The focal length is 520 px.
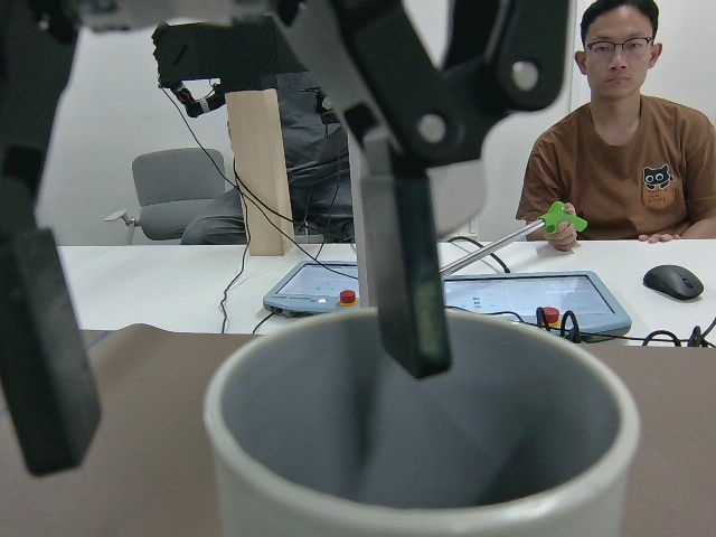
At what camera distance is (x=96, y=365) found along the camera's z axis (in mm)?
630

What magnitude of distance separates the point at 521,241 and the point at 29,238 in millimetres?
1262

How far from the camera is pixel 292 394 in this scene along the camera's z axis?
13.3 cm

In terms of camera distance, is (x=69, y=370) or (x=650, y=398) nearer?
(x=69, y=370)

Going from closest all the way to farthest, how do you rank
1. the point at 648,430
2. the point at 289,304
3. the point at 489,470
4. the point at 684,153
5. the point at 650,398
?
the point at 489,470 → the point at 648,430 → the point at 650,398 → the point at 289,304 → the point at 684,153

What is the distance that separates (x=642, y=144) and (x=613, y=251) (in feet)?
1.295

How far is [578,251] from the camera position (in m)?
1.175

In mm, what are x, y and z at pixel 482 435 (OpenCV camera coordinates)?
(33, 46, 140)

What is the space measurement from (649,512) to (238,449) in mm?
394

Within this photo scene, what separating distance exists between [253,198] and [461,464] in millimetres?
1167

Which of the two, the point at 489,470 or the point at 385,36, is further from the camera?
the point at 489,470

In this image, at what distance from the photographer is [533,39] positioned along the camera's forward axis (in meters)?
0.098

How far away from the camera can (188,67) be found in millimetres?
1180

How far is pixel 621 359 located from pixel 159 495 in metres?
0.478

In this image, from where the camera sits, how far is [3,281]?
8.0cm

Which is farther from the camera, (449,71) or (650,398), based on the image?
(650,398)

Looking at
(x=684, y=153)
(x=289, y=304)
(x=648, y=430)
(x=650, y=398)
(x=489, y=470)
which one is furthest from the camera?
(x=684, y=153)

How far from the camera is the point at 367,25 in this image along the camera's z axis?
0.087 meters

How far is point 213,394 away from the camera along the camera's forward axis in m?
0.108

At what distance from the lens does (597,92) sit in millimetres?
1348

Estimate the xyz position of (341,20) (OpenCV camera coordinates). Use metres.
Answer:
(-0.003, -0.041, 0.086)

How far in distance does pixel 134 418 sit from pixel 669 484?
48.3 centimetres

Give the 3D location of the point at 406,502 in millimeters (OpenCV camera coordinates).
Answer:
(13, 67, 146)
